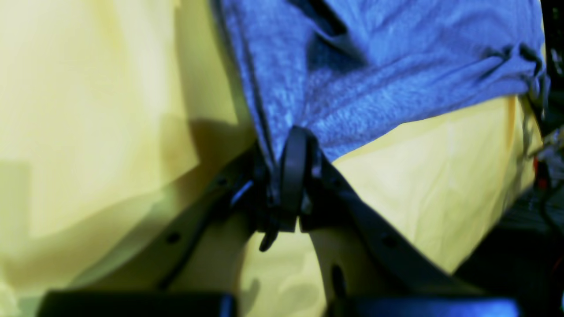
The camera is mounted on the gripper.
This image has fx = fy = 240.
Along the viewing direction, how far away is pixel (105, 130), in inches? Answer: It's about 4.1in away.
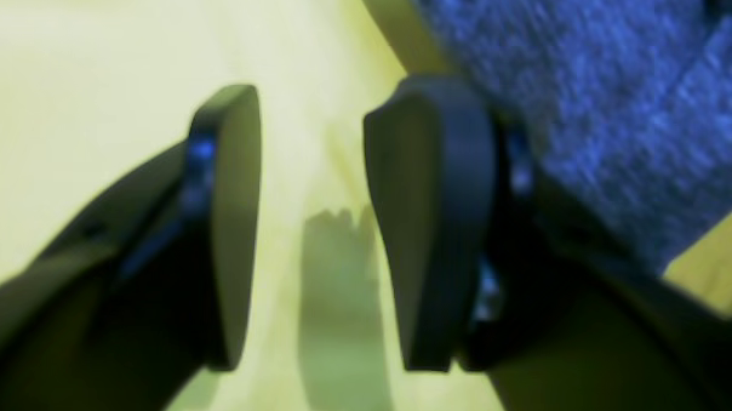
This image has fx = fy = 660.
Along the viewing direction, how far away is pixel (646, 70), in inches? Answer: It's about 6.5in away.
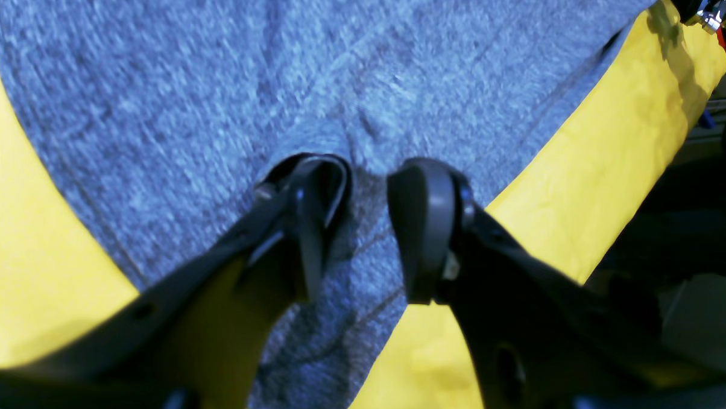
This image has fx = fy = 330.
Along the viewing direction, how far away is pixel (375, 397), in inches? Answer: It's about 6.8in away.
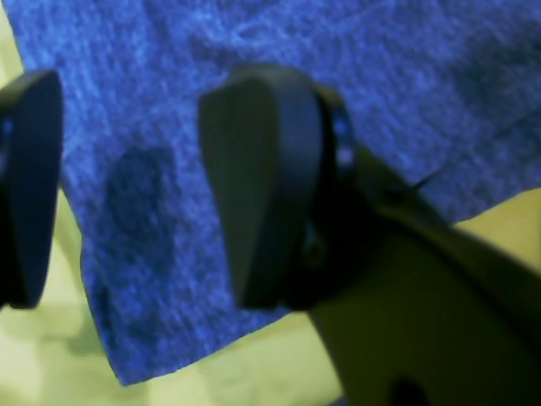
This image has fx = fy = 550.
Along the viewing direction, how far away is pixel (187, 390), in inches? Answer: It's about 8.3in away.
